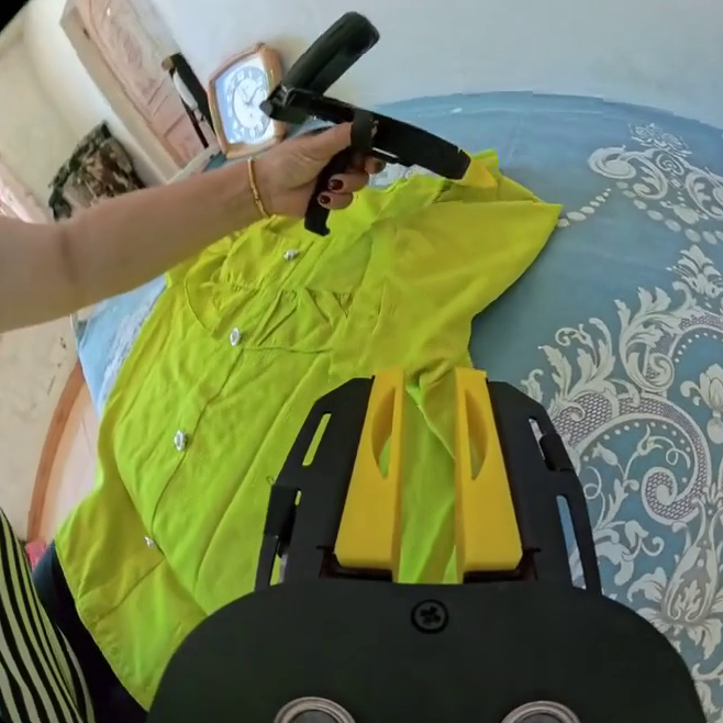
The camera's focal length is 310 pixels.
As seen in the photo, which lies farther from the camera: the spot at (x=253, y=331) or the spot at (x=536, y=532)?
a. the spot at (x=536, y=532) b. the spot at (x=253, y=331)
b
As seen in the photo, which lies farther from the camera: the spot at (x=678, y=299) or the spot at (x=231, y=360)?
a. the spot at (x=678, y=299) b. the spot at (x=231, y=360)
b
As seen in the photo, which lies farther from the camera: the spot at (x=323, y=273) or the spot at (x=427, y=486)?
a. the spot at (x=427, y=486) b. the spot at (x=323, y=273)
b
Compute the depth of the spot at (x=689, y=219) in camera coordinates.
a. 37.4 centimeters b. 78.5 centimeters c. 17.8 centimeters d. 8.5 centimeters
c
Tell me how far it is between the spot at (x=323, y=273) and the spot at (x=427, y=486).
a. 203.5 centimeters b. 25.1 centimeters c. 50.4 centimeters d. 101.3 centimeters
b
